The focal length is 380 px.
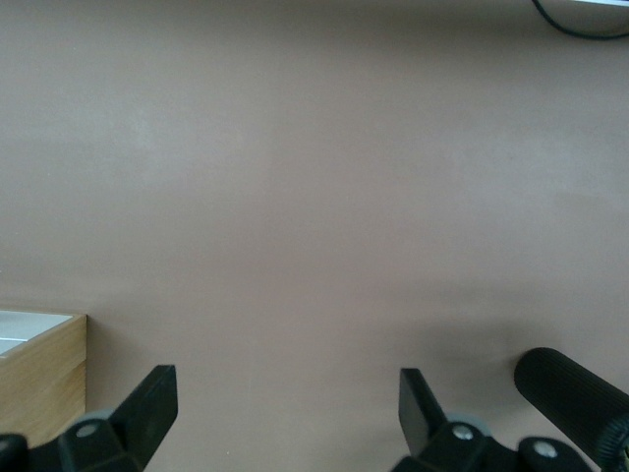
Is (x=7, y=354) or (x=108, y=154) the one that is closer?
(x=7, y=354)

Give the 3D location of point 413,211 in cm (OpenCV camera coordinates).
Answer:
(15.0, -4.0, 59.5)

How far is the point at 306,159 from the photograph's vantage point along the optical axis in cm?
58.0

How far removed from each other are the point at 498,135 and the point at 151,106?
0.529 m

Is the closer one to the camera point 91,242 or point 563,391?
point 563,391

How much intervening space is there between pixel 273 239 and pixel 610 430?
0.499m

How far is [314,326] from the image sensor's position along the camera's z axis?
0.611 metres

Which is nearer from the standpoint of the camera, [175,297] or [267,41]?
[267,41]

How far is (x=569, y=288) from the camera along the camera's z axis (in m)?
0.618

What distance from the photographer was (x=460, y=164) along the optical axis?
58.9 centimetres

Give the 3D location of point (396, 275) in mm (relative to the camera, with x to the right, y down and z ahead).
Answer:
(127, 61, 606)

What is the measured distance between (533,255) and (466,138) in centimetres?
21.8

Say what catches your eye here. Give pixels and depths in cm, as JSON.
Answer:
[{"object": "casing", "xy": [40, 374], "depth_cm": 49.8}]

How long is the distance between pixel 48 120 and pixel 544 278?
810mm

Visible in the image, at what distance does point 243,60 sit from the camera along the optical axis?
560mm

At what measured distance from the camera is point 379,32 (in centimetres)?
56.2

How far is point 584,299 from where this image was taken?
0.621 meters

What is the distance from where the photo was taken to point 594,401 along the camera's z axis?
0.490 m
